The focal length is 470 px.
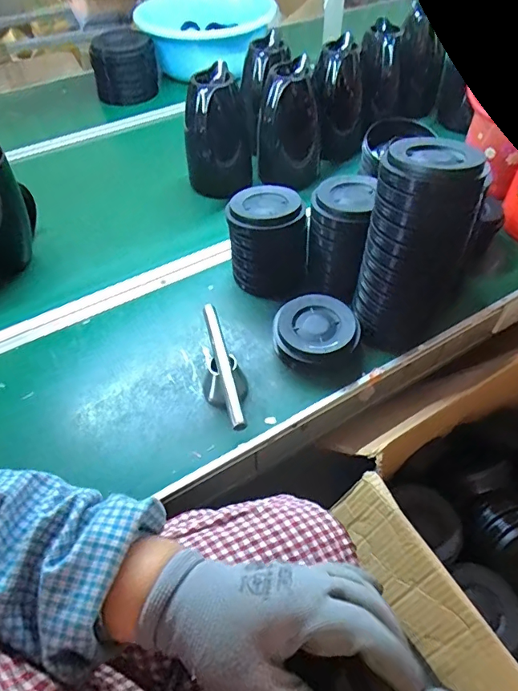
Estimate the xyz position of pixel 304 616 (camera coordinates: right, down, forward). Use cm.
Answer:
(2.4, 14.6, 24.8)

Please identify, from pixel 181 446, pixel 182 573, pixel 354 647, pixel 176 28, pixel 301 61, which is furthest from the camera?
pixel 176 28

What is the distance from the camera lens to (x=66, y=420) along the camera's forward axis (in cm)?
63.1

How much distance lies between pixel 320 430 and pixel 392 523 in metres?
0.22

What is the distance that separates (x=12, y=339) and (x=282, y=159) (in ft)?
2.01

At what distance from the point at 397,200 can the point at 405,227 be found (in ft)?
0.12

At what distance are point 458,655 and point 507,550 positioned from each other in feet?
0.71

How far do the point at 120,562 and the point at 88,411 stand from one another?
39.8cm

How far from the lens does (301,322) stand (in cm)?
68.1

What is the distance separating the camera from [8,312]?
0.78 metres

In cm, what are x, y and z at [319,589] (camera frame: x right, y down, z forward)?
(3.4, 13.9, 26.3)

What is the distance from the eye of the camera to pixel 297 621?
0.25 meters

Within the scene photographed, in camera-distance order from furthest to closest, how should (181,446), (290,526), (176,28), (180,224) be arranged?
1. (176,28)
2. (180,224)
3. (181,446)
4. (290,526)

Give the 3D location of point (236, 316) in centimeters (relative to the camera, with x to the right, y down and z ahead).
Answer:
(-3.6, -4.7, 76.7)

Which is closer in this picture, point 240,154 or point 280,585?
point 280,585

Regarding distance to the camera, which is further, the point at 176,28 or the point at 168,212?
the point at 176,28

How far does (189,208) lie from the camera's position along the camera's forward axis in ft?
3.49

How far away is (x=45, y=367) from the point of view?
694mm

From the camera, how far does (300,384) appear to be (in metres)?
0.67

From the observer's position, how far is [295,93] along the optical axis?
87.7cm

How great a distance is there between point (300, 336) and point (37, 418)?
0.38 metres

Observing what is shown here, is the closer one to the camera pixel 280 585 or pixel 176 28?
pixel 280 585

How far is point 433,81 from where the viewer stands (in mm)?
1156
